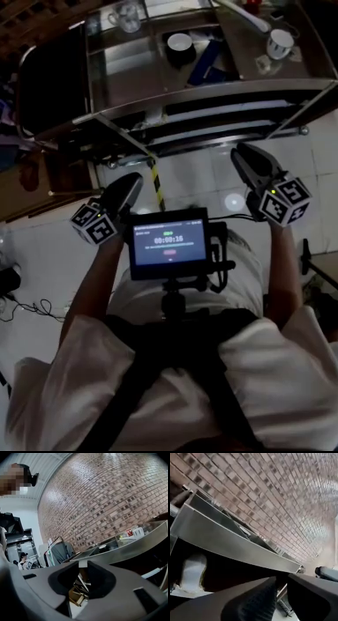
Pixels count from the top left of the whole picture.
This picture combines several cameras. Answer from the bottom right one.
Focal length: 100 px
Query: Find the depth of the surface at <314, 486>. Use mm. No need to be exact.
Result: I'd estimate 992 mm.
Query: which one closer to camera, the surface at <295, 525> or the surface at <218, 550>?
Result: the surface at <218, 550>
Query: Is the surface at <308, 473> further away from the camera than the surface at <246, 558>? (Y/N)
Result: Y
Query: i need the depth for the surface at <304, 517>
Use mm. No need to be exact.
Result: Roughly 1200 mm from the viewpoint.
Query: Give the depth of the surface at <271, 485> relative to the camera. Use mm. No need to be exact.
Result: Around 763 mm.
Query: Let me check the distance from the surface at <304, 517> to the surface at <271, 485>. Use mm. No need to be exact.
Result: About 729 mm.
